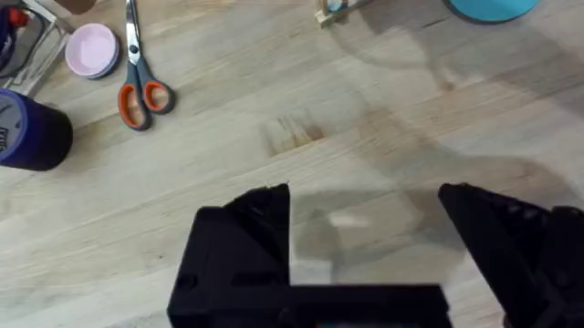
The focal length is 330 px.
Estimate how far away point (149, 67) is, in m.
0.471
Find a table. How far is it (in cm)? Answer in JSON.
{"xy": [365, 137], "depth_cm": 40.6}
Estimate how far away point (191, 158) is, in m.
0.441
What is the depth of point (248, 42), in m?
0.452
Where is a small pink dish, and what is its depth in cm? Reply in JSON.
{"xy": [92, 49], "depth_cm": 48.0}
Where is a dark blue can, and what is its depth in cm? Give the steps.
Pixel: (32, 132)
Endpoints: (36, 102), (36, 170)
Size in pixels = 170 - 102 = 68 px
Real size ≈ 9.1 cm
Distance from the camera = focal length * real size / size in pixels = 330 * 9.1 / 68 = 44.2 cm
